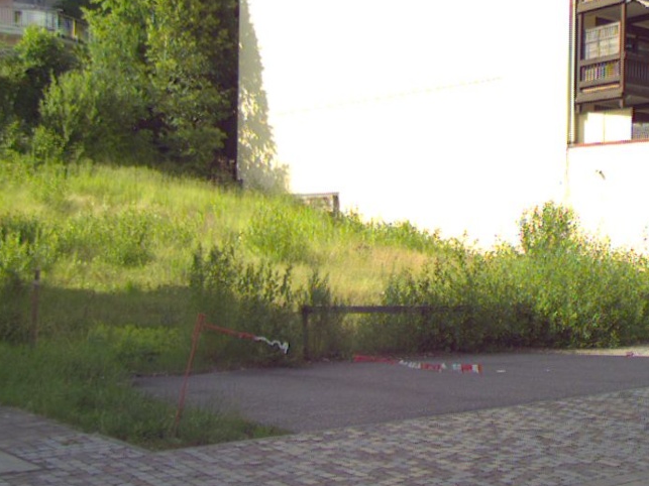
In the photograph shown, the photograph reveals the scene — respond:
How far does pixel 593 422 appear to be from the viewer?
29.4 ft

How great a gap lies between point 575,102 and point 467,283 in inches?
650

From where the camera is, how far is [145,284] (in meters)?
18.9

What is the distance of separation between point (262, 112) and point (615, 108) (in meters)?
17.0

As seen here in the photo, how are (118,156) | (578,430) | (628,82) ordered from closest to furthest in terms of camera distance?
(578,430) < (628,82) < (118,156)

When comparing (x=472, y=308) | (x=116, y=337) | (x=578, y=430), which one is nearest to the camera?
(x=578, y=430)

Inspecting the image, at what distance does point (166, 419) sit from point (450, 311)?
868cm

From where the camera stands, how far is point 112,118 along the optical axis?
41.0m

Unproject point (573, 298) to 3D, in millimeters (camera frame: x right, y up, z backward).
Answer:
(4332, -931, -17236)

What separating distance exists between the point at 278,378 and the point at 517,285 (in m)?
7.02

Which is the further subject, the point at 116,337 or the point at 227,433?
the point at 116,337

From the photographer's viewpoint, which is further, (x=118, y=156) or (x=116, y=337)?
(x=118, y=156)

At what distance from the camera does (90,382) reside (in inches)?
395

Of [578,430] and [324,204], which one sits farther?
[324,204]

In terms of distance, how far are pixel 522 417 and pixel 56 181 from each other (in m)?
23.6

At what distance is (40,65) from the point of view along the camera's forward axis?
137 feet

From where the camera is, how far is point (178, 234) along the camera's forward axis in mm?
24884

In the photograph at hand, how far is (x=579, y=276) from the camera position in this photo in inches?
682

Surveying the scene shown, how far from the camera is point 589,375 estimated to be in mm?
12239

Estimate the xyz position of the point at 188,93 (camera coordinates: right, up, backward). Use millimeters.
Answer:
(-5798, 6176, -43516)

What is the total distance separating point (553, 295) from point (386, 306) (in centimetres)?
385

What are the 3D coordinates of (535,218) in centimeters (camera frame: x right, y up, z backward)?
(554, 61, -2612)

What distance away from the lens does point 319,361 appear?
565 inches
